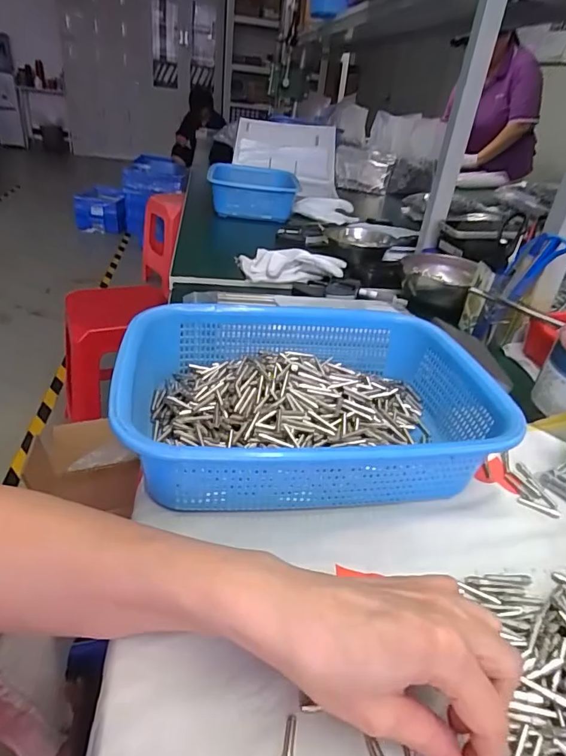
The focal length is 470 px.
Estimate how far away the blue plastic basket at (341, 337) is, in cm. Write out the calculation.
Edges: (108, 411), (521, 411)
Physical span ≈ 33.7 cm
Span in pixels = 521 - 108 = 413 px
Distance = focal length × physical span / span in pixels = 470 × 33.7 / 413 = 38.4 cm
